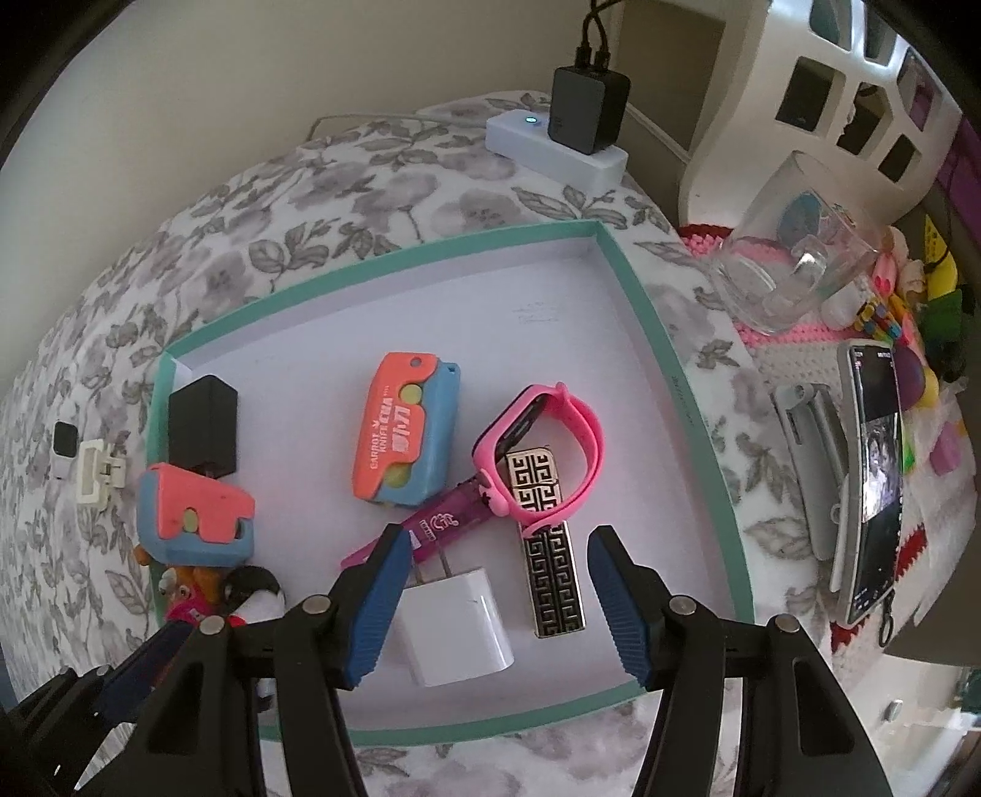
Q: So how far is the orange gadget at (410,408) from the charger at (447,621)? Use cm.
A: Just about 9.1 cm.
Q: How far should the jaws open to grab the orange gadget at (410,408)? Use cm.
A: I'd estimate 4.1 cm.
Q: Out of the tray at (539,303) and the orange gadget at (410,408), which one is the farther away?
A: The more distant is the tray.
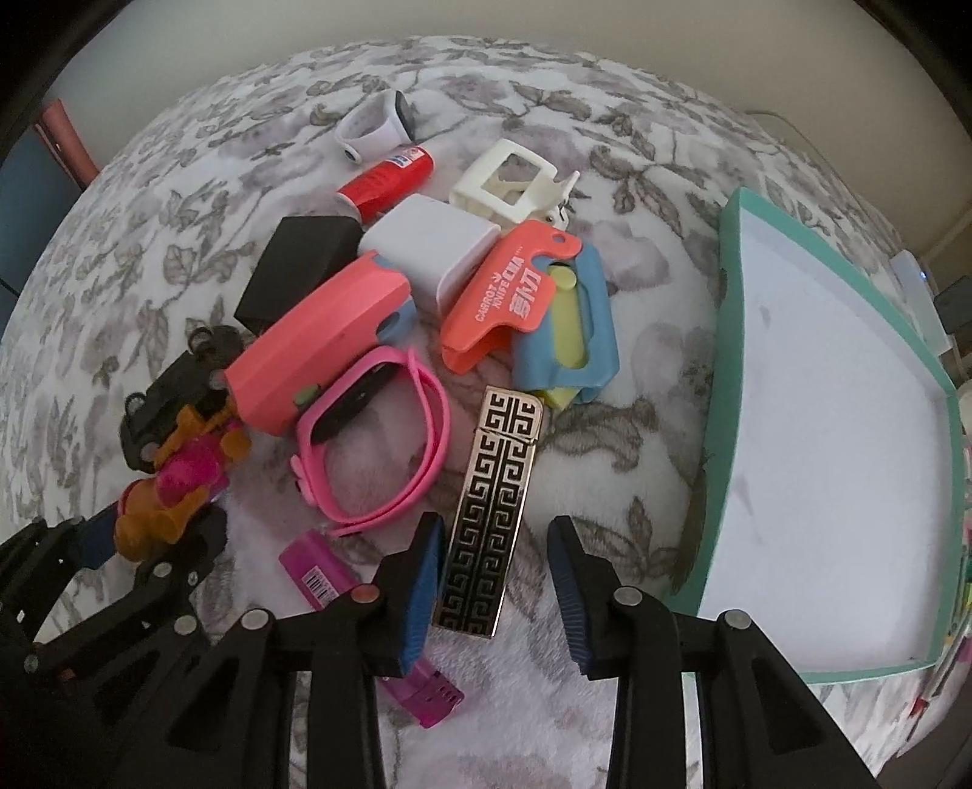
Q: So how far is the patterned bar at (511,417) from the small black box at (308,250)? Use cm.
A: Just about 10.2 cm.
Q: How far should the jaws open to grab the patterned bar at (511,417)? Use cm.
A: I'd estimate 1.9 cm.
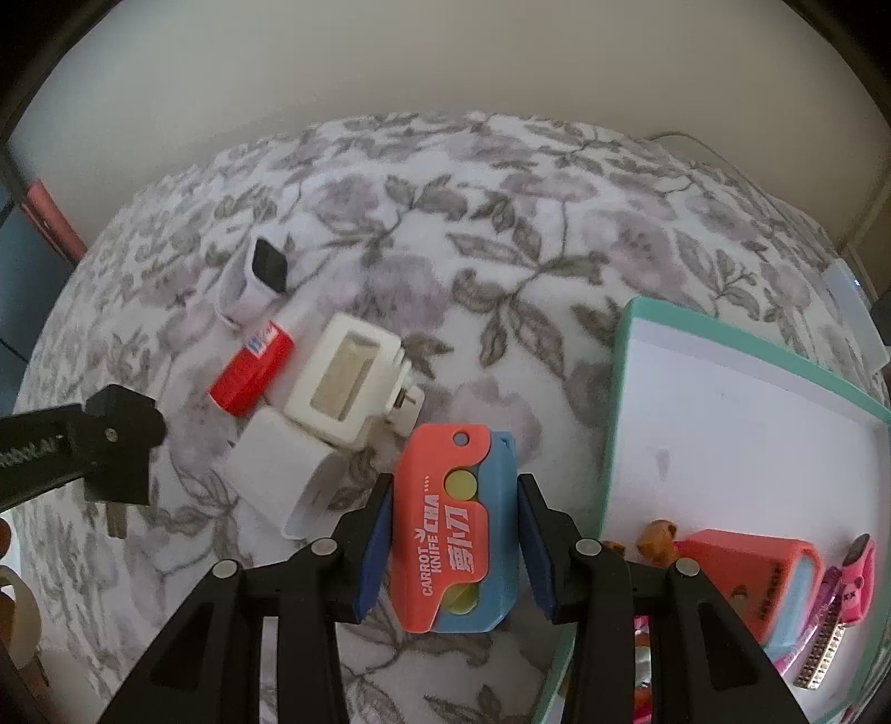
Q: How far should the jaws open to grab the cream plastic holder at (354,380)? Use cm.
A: I'd estimate 5.4 cm.
